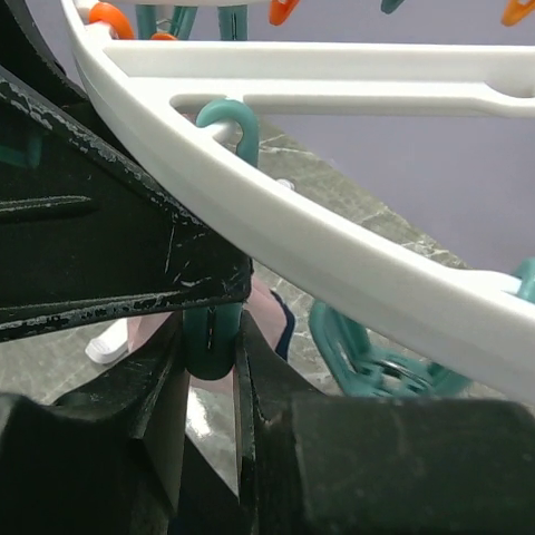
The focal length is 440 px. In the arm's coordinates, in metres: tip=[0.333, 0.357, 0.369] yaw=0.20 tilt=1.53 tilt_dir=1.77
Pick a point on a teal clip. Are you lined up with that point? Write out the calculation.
Teal clip: at (210, 328)
Spot straight below the gripper: (211, 319)
Error right in the image: about 0.002 m
Error up in the image: about -0.020 m
Image right, in the arm's axes = (cos(yaw), sin(yaw)) = (cos(0.20), sin(0.20)) = (0.980, 0.199)
Image up, in the arm's axes = (-sin(yaw), cos(yaw)) = (-0.199, 0.980)
Move = error right * image right + error up * image up = 0.002 * (0.980, 0.199) + (-0.020) * (-0.199, 0.980) = (0.006, -0.019) m
Target = tip + move = (0.333, 0.357) + (0.006, -0.019) = (0.339, 0.338) m
Length of the move = sqrt(0.006^2 + (-0.019)^2) = 0.01992 m
Lined up (within 0.02 m)? 0.01992 < 0.02, so yes
